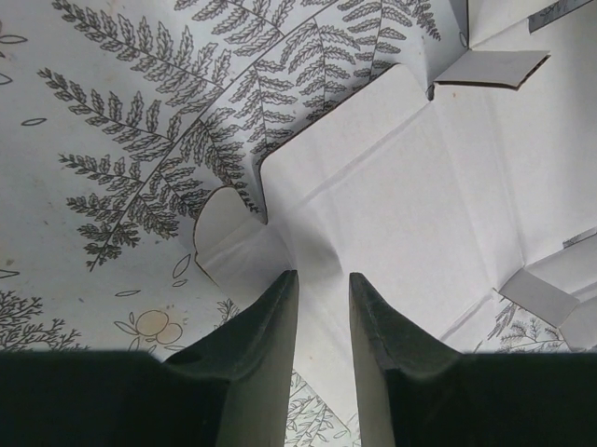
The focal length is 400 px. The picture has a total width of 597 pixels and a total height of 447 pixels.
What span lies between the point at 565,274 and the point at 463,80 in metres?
0.14

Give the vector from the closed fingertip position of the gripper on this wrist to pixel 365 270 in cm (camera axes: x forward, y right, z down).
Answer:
(1.6, 1.8, -0.1)

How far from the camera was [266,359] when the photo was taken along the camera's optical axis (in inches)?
3.11

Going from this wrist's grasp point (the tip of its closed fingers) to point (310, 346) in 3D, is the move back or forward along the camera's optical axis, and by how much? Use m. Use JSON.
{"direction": "forward", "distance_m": 0.019}

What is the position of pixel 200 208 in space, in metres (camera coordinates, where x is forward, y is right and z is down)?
(0.130, -0.031, -0.005)

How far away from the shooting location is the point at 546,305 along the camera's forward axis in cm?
20.1

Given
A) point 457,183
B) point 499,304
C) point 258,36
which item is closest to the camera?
point 258,36

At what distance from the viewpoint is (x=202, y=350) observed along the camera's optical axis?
7.8 cm

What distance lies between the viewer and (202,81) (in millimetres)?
118

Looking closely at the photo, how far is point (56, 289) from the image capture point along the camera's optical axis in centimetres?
12.1

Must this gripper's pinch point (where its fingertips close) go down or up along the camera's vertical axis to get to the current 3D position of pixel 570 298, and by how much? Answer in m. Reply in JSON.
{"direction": "down", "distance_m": 0.019}

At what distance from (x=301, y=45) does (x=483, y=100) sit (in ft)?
0.27

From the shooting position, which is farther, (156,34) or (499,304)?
(499,304)

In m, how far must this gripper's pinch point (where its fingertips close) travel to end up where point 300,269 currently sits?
0.01

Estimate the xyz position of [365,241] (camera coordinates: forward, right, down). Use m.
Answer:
(0.160, 0.027, 0.007)

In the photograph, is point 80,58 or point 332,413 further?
point 332,413

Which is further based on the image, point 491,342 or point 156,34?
point 491,342

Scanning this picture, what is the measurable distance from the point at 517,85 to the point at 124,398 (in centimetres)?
13.7

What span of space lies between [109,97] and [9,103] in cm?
2.2

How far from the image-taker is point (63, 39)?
0.10 metres

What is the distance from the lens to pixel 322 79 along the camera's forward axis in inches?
5.20

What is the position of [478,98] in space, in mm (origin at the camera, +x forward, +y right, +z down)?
(158, 74, -51)

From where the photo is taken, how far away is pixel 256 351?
0.08 metres

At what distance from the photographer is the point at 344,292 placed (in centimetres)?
16.5

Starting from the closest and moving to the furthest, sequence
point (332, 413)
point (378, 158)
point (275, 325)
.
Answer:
point (275, 325) < point (378, 158) < point (332, 413)

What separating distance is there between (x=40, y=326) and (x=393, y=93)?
13.6 centimetres

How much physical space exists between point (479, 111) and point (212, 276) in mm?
125
